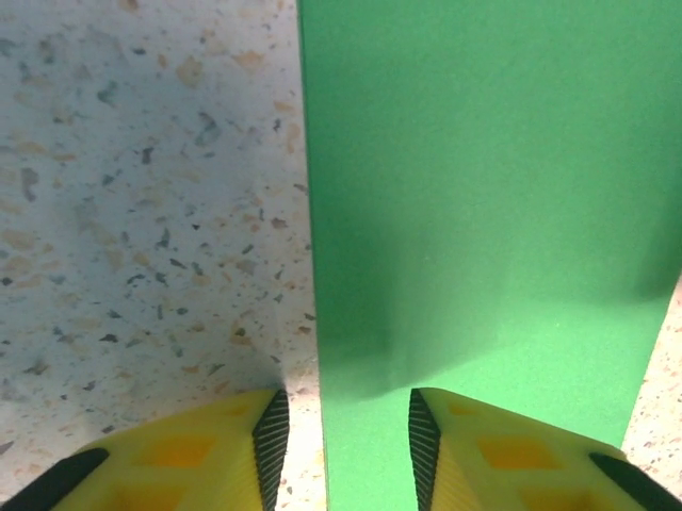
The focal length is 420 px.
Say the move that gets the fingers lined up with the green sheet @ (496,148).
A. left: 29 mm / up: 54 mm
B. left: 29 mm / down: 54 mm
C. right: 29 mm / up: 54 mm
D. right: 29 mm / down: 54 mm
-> C
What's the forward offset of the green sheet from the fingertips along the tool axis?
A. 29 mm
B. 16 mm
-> B
